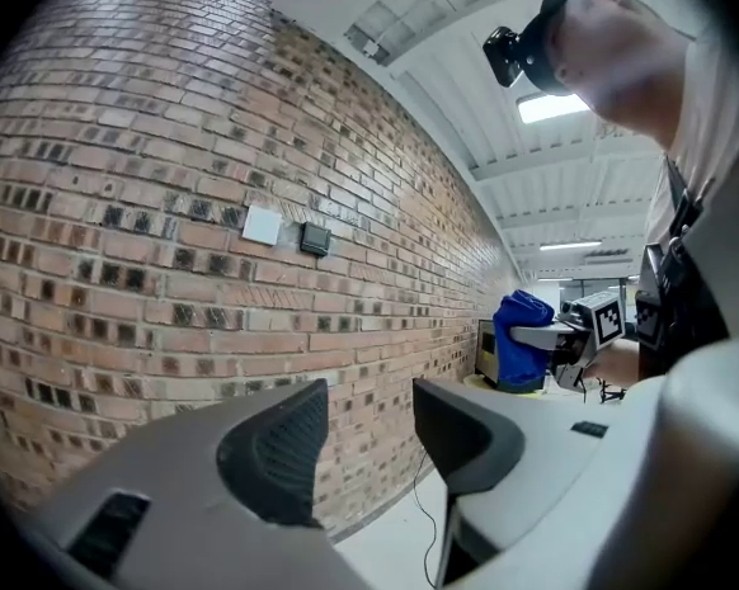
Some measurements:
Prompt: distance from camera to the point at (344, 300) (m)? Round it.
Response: 0.61m.

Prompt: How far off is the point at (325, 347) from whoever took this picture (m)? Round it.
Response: 0.56m.

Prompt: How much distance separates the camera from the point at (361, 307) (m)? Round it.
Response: 0.66m.

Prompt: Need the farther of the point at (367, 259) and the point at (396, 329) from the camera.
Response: The point at (396, 329).

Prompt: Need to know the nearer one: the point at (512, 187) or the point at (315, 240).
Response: The point at (315, 240).

